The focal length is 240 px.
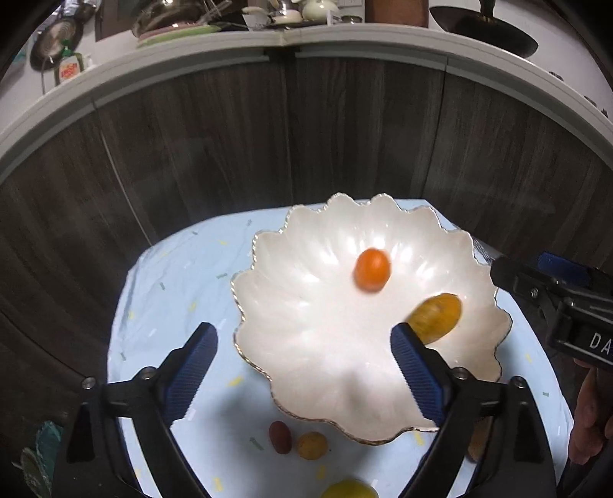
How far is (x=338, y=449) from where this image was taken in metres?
0.160

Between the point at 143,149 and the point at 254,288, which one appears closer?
the point at 254,288

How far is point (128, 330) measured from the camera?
23.2 centimetres

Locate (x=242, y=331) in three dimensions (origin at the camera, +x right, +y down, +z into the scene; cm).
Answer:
(-5.0, 5.8, 18.3)

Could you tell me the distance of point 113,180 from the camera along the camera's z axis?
294 millimetres

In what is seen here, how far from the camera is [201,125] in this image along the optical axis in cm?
38.1

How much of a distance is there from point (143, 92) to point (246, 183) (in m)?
0.343

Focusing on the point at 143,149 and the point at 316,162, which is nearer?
the point at 143,149

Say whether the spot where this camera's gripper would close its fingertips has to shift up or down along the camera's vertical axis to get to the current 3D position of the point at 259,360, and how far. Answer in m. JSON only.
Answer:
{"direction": "down", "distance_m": 0.044}

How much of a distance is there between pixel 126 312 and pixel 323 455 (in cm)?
29.3

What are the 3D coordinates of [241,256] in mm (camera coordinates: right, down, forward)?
(-86, -6, 324)

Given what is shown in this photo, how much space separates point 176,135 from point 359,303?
42.7 cm

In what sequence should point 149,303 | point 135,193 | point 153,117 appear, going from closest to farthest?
point 149,303 < point 153,117 < point 135,193

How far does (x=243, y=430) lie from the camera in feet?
0.568

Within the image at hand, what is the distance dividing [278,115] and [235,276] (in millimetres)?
488

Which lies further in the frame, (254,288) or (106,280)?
(106,280)

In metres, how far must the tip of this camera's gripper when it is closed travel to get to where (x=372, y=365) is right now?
0.125

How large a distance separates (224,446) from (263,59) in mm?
667

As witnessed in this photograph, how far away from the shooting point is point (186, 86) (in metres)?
0.307

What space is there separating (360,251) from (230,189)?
368mm

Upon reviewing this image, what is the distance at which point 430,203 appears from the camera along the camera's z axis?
434mm

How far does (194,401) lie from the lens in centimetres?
18.8

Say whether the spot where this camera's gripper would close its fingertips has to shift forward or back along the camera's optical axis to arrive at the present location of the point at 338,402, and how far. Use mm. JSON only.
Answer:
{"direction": "forward", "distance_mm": 46}

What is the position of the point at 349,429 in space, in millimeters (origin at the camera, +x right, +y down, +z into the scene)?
(32, 116, 131)

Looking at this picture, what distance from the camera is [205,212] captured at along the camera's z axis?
19.71 inches

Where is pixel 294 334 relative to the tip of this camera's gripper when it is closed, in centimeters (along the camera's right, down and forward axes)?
(-0.9, 4.0, 10.3)

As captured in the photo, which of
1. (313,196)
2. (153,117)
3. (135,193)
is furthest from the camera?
(313,196)
